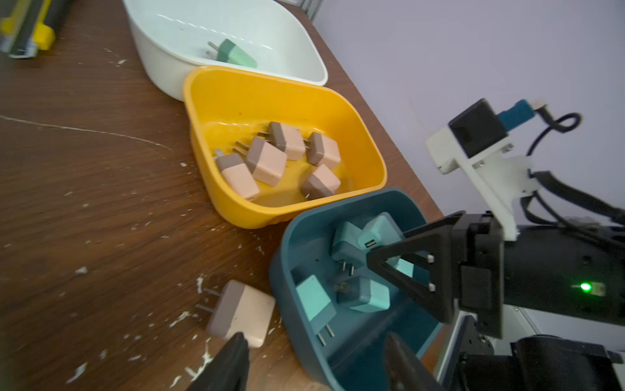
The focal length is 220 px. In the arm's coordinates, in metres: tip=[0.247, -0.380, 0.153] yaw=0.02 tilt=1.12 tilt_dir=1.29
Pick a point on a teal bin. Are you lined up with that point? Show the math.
Teal bin: at (346, 364)
Going straight down, the gripper lands at: (233, 350)
Gap right in the image ~ 0.115 m
Gap up in the image ~ -0.009 m
Image right, in the arm's axes = (cos(yaw), sin(yaw)) = (cos(0.02), sin(0.02)) = (1.000, 0.020)
Image up, in the arm's axes = (-sin(yaw), cos(yaw)) = (-0.020, 1.000)
Move = gap right * image right + gap up * image up = 0.115 * (1.000, 0.020) + (-0.009) * (-0.020, 1.000) = (0.115, -0.007) m
New position = tip + move = (0.247, -0.380) + (0.115, -0.007) = (0.362, -0.387) m
Distance to move = sqrt(0.115**2 + (-0.007)**2) = 0.115 m
Lined up (within 0.02 m)? 0.115 >= 0.02, so no
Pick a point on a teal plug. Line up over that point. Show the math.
Teal plug: at (363, 295)
Going straight down, the gripper lands at: (233, 350)
Gap right in the image ~ 0.113 m
Gap up in the image ~ 0.048 m
Image right, in the arm's axes = (cos(yaw), sin(yaw)) = (cos(0.02), sin(0.02)) = (1.000, 0.020)
Image up, in the arm's axes = (-sin(yaw), cos(yaw)) = (-0.020, 1.000)
Move = gap right * image right + gap up * image up = 0.113 * (1.000, 0.020) + 0.048 * (-0.020, 1.000) = (0.112, 0.050) m
New position = tip + move = (0.247, -0.380) + (0.112, 0.050) = (0.359, -0.330) m
Distance to move = sqrt(0.112**2 + 0.050**2) = 0.123 m
Lined up already (within 0.02 m)? 0.123 >= 0.02, so no
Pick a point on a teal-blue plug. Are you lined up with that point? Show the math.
Teal-blue plug: at (320, 310)
Going straight down, the gripper lands at: (233, 350)
Gap right in the image ~ 0.069 m
Gap up in the image ~ 0.032 m
Image right, in the arm's axes = (cos(yaw), sin(yaw)) = (cos(0.02), sin(0.02)) = (1.000, 0.020)
Image up, in the arm's axes = (-sin(yaw), cos(yaw)) = (-0.020, 1.000)
Move = gap right * image right + gap up * image up = 0.069 * (1.000, 0.020) + 0.032 * (-0.020, 1.000) = (0.068, 0.033) m
New position = tip + move = (0.247, -0.380) + (0.068, 0.033) = (0.315, -0.347) m
Distance to move = sqrt(0.068**2 + 0.033**2) = 0.076 m
Lined up (within 0.02 m)? 0.076 >= 0.02, so no
